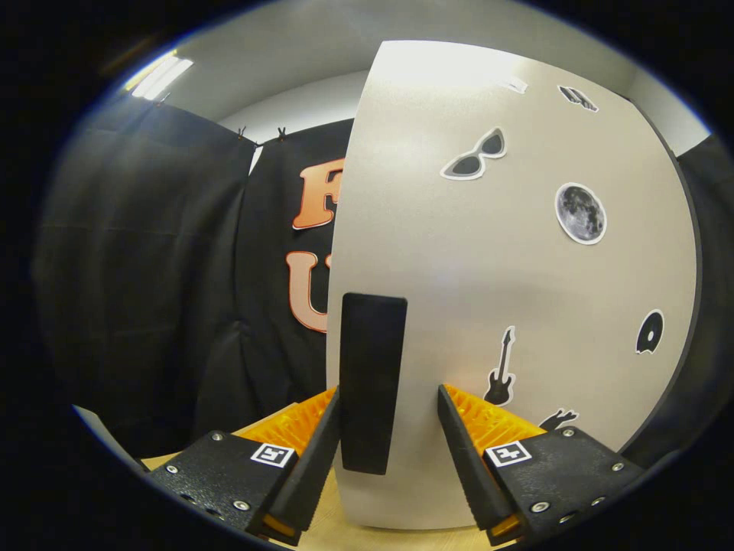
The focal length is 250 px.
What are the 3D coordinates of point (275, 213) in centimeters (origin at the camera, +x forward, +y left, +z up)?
(81.6, 32.3, 25.0)

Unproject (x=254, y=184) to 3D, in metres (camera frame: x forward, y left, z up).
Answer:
(0.845, 0.440, 0.401)

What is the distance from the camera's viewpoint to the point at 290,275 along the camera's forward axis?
2.597 ft

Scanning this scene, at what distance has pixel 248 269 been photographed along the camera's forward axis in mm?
833

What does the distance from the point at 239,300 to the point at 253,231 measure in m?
0.288

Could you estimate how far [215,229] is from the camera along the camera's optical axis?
2.525 feet

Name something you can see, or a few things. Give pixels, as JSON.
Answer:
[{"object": "black upright handle", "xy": [373, 360]}, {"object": "shoe cabinet door", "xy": [508, 275]}]

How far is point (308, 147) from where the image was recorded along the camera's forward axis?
2.620 feet

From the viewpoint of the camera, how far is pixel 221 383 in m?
0.726

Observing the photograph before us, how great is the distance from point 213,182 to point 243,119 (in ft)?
1.843

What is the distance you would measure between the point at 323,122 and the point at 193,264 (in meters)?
0.768

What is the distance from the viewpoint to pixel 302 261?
785mm

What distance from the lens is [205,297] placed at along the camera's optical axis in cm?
74.6

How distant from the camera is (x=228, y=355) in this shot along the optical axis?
30.57 inches

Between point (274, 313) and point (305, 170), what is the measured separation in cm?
57.3
